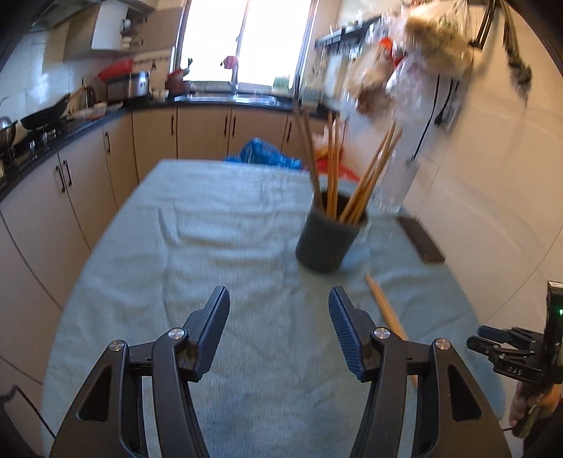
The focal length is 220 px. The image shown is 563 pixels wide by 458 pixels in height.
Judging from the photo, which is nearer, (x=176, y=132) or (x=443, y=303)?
(x=443, y=303)

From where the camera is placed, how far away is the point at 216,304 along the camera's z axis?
9.9 cm

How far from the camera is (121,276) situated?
0.235 metres

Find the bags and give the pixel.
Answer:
[415,63]

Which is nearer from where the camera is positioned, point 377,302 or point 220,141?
point 377,302

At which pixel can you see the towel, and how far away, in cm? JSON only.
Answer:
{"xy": [218, 225], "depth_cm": 35.5}

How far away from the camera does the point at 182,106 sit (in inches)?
43.93

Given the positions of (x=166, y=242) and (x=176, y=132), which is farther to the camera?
(x=176, y=132)

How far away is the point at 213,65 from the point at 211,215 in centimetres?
184.2

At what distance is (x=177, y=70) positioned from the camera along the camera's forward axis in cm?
117.1

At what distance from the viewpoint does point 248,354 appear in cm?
20.6

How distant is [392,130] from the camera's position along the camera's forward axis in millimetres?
245

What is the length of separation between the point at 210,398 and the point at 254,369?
5.8cm

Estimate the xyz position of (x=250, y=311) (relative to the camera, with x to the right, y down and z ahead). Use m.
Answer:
(-0.035, 0.093, 0.248)

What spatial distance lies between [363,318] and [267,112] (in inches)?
55.86

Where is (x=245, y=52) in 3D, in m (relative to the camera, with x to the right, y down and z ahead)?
(-0.297, -1.579, 1.362)

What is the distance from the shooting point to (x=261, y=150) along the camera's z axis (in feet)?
2.889

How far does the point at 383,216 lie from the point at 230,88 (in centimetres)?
170.8

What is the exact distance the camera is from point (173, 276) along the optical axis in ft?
0.851

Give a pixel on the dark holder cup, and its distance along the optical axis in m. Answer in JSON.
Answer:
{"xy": [327, 240], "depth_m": 0.277}
